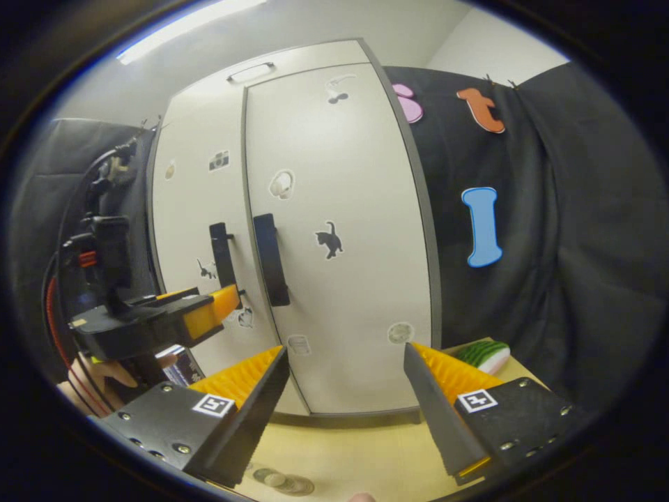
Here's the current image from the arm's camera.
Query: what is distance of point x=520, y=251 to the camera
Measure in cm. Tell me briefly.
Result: Depth: 57.4 centimetres.
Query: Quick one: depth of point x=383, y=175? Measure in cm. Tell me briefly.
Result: About 28.6 centimetres.
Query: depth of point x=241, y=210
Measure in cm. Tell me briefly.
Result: It's about 30.2 centimetres away.
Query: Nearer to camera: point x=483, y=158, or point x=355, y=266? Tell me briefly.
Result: Point x=355, y=266 is nearer.
